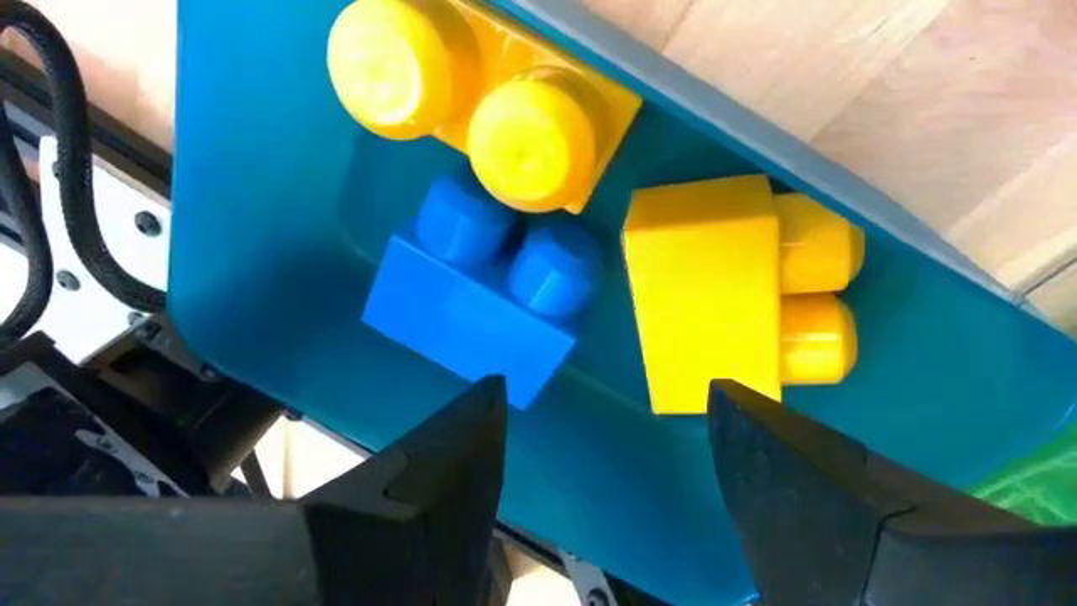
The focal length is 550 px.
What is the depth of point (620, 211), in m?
0.17
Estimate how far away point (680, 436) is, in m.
0.21
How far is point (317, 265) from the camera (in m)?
0.20
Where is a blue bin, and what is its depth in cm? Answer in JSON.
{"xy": [297, 191], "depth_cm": 17.7}
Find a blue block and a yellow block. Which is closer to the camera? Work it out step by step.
Blue block: pixel (446, 313), depth ≈ 16.7 cm
Yellow block: pixel (700, 226), depth ≈ 13.2 cm
Comparison: 13.2 < 16.7
Closer to the camera: yellow block
